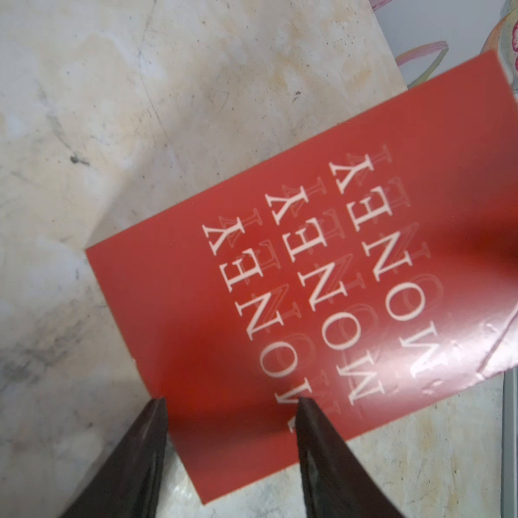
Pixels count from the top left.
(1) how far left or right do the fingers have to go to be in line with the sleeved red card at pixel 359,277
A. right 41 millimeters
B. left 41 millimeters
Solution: A
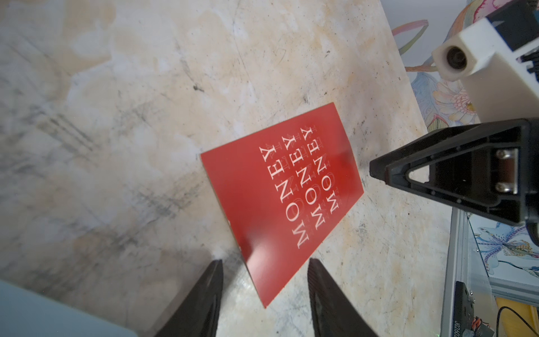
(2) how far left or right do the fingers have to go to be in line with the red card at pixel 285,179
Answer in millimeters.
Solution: Right 13 millimeters
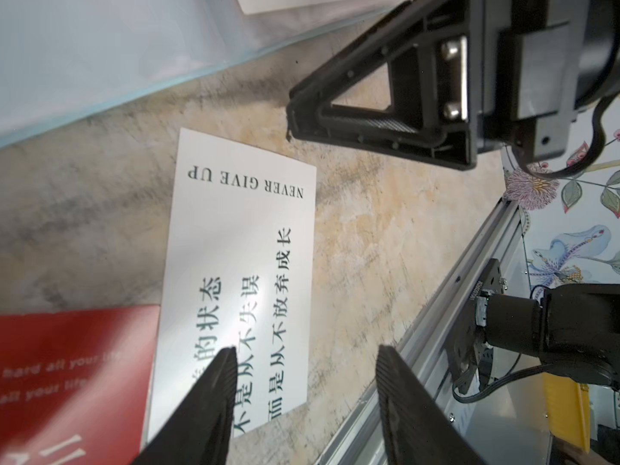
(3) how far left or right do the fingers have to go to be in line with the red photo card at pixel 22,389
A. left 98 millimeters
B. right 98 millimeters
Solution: A
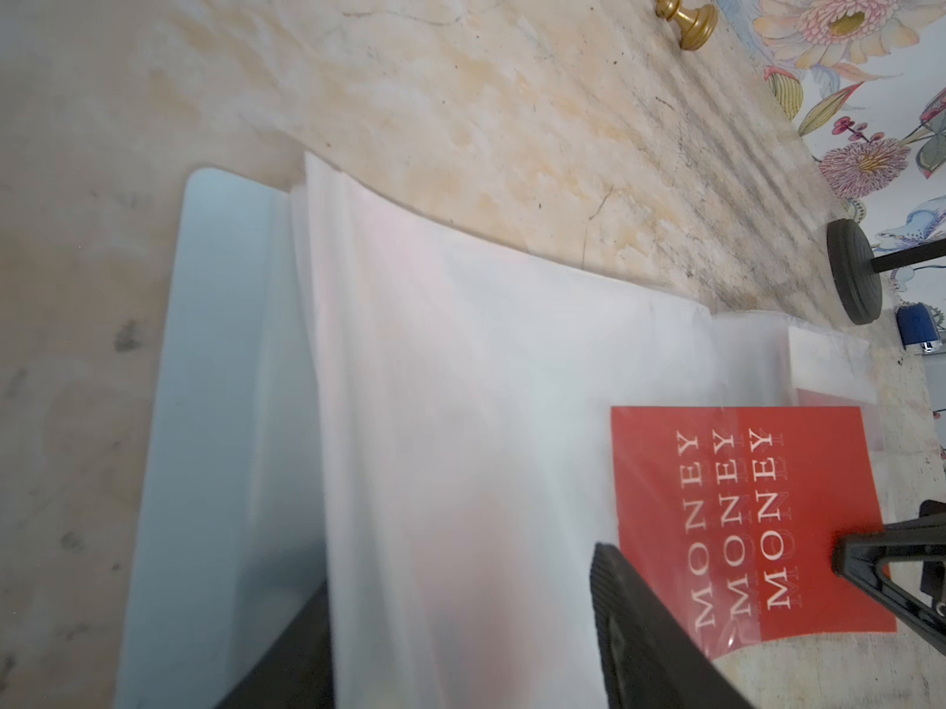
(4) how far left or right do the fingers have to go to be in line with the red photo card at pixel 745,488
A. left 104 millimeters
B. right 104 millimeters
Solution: B
